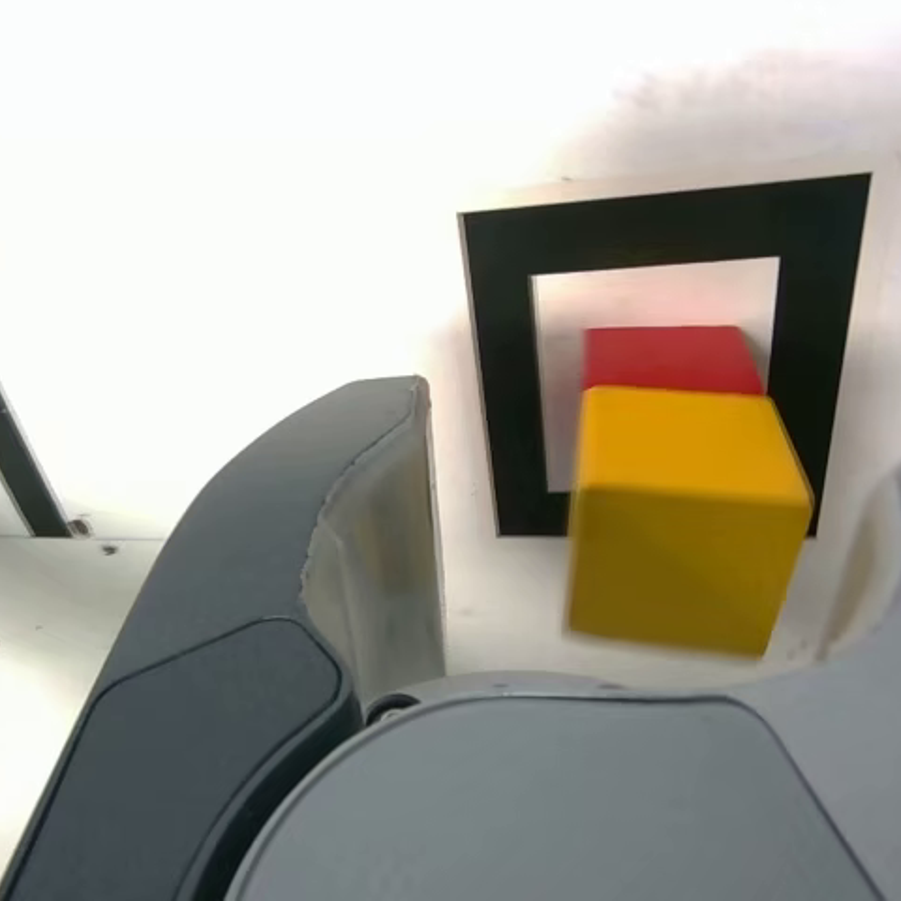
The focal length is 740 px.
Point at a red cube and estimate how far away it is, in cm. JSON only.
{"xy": [671, 359], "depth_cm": 18.0}
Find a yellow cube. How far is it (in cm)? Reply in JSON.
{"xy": [687, 517], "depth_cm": 13.2}
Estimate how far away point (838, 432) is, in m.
0.203
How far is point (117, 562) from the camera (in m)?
0.291
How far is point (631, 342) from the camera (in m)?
0.191
